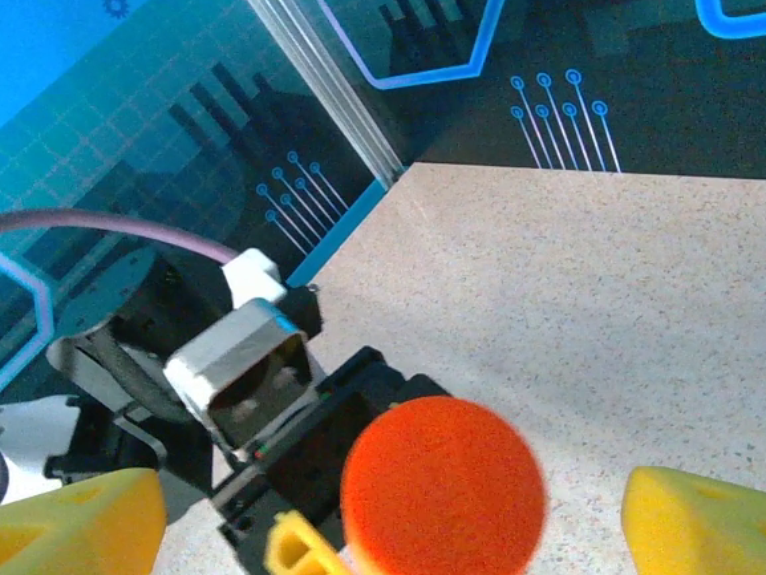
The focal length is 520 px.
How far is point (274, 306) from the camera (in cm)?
18.3
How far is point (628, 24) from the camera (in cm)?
45.1
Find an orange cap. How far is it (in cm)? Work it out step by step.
Pixel: (442, 488)
Endpoints: (341, 505), (544, 505)
Size in the image = 544 - 341 = 203 px
Physical size ~ 4.7 cm
Depth = focal length * physical size / size in the image = 520 * 4.7 / 203 = 12.0 cm
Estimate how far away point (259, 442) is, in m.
0.218
